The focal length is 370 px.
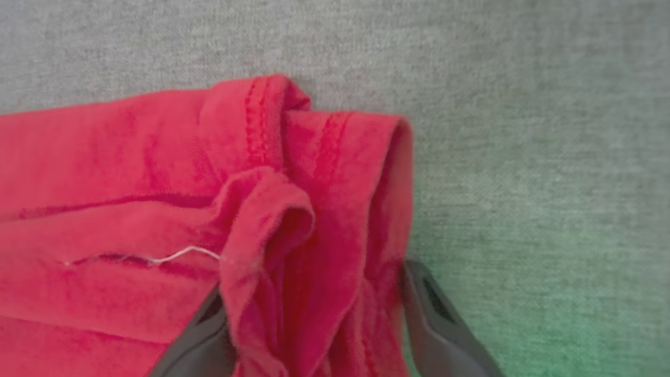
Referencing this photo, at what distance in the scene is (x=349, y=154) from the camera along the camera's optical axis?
8.9 centimetres

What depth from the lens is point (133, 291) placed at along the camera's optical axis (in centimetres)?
9.8

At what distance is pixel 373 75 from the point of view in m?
0.10

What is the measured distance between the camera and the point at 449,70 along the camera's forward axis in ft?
0.31

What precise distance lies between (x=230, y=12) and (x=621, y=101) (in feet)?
0.34

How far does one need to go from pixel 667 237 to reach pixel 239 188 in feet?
0.31

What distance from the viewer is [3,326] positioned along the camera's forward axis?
0.11m

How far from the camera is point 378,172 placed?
0.288ft

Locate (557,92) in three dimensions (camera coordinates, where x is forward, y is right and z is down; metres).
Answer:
(0.087, 0.052, -0.022)

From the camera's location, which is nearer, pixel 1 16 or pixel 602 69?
pixel 602 69

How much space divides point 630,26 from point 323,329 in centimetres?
10.0

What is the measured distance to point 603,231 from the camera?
81 millimetres

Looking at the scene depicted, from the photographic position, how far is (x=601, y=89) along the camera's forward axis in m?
0.09

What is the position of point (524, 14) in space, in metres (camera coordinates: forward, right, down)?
(0.092, 0.046, -0.042)

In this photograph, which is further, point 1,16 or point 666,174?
point 1,16

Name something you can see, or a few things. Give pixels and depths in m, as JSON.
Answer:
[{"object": "garment", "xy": [26, 201], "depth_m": 0.112}]

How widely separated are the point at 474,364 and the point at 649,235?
0.162ft

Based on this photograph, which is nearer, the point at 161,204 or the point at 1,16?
the point at 161,204
